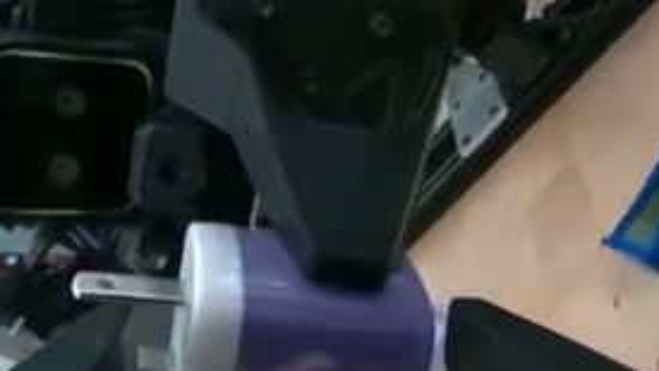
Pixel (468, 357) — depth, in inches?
4
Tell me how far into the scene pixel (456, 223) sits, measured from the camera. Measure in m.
0.61
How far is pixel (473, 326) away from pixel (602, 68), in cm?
49
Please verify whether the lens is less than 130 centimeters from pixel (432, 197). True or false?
True.
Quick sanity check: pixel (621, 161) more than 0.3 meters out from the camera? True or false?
True.
